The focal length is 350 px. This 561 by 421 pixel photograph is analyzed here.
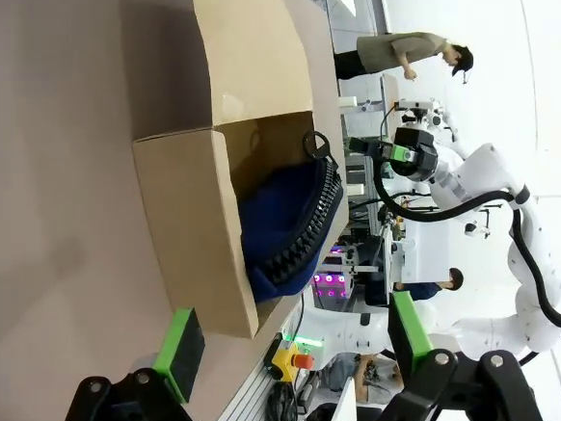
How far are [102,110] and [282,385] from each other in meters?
0.792

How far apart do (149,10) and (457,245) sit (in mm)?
4213

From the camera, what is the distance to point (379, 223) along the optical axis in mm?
2386

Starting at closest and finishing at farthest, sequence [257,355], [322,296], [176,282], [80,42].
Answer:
[80,42] → [176,282] → [257,355] → [322,296]

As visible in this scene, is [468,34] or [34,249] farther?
[468,34]

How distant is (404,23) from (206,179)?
3.968 metres

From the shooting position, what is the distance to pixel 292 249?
290 millimetres

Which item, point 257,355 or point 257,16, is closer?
point 257,16

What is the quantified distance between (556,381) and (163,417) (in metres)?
3.414

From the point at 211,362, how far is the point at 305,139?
11.56 inches

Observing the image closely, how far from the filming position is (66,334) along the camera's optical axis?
0.204 meters

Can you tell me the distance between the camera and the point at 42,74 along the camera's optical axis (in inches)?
7.29

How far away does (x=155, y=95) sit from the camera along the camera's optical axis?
0.295 meters

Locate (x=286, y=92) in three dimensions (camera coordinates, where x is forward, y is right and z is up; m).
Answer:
(0.364, 0.006, 0.127)

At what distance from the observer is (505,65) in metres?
3.000

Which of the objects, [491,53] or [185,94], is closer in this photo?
[185,94]

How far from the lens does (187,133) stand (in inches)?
9.65

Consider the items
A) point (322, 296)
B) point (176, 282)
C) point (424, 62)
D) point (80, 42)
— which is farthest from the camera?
point (424, 62)

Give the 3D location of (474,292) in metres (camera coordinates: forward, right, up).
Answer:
(3.546, 2.245, -0.954)

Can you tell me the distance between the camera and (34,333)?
18.0 cm

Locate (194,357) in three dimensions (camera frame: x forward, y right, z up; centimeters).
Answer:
(12.6, -3.4, -5.8)

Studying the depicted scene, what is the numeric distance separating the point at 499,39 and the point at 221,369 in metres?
4.074

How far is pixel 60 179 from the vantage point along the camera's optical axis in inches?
8.15
